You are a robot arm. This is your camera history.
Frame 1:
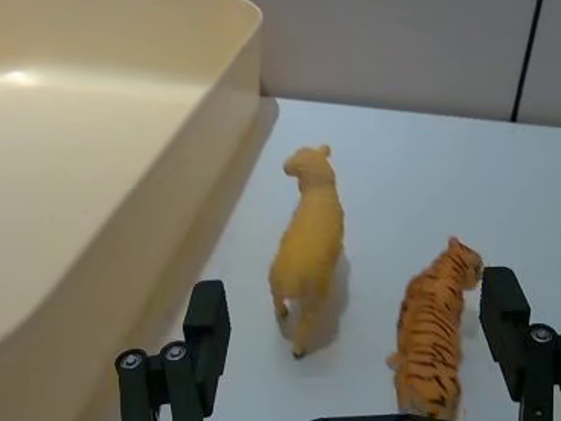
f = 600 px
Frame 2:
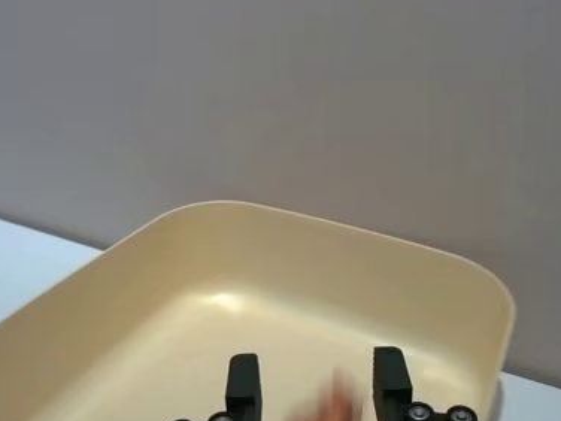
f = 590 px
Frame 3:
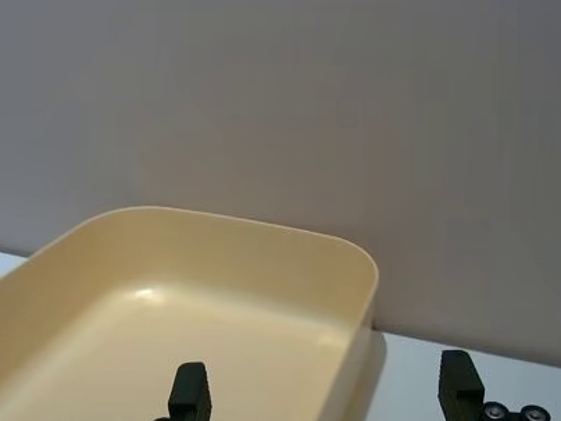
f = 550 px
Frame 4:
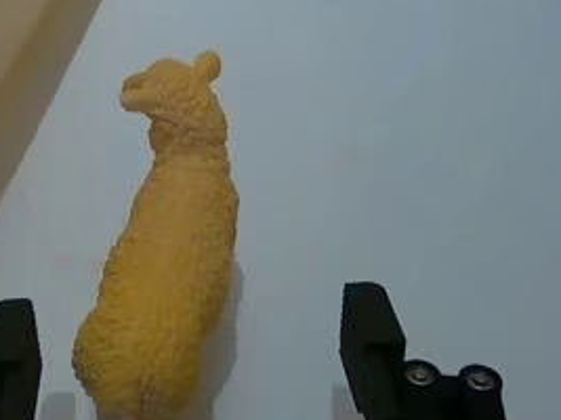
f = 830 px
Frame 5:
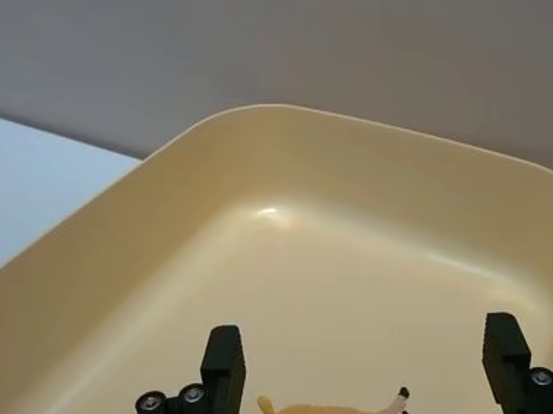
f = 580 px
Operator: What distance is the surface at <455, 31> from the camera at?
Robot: 0.275 m
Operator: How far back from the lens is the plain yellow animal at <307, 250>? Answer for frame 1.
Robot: 0.260 m
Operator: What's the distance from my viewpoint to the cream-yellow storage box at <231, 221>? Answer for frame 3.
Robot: 0.430 m
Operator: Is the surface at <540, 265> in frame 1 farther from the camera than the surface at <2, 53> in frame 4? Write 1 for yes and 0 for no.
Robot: 1
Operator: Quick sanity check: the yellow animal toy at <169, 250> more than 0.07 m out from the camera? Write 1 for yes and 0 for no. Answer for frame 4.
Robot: 1
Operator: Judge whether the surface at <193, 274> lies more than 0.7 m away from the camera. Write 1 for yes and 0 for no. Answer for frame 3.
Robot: 0
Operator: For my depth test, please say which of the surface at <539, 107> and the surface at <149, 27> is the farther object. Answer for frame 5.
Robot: The surface at <149, 27>
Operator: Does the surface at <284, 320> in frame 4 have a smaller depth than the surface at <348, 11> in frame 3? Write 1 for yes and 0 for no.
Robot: 1
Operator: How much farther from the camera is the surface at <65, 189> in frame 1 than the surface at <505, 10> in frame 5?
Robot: 0.129 m
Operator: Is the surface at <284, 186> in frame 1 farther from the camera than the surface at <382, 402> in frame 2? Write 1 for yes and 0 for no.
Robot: 1
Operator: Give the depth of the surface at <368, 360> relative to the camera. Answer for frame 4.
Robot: 0.167 m
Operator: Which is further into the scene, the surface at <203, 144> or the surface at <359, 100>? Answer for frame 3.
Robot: The surface at <203, 144>
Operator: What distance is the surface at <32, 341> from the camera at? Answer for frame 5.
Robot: 0.305 m
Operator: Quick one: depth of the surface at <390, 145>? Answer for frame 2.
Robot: 0.351 m
